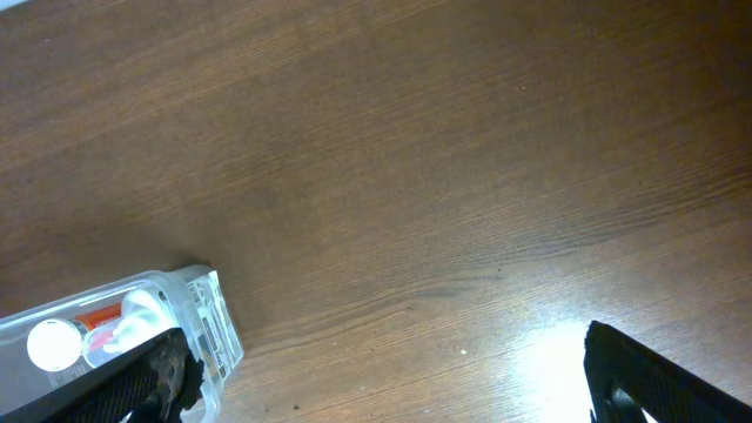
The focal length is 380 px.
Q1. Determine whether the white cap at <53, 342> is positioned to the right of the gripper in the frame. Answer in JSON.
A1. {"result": false}

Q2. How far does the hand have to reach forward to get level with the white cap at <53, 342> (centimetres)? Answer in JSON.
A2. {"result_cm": 11.7}

